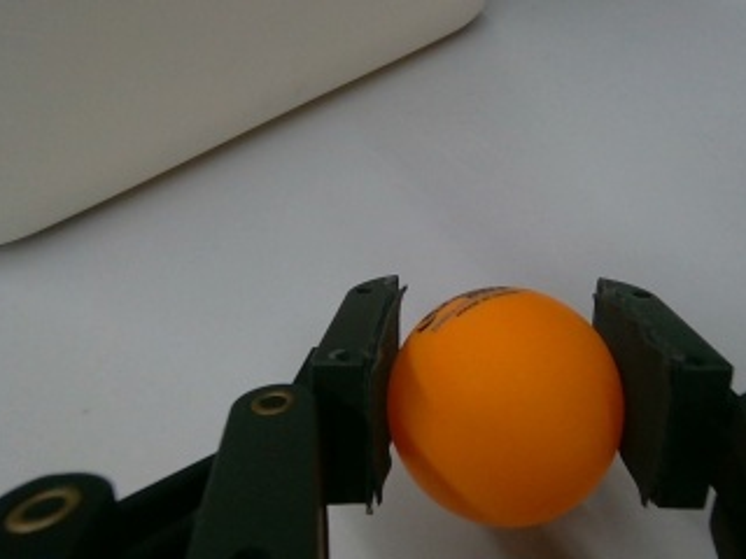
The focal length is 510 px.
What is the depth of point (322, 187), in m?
0.180
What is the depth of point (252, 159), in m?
0.191
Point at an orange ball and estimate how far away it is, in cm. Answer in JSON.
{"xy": [504, 380], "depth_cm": 6.9}
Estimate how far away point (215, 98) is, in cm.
17.0
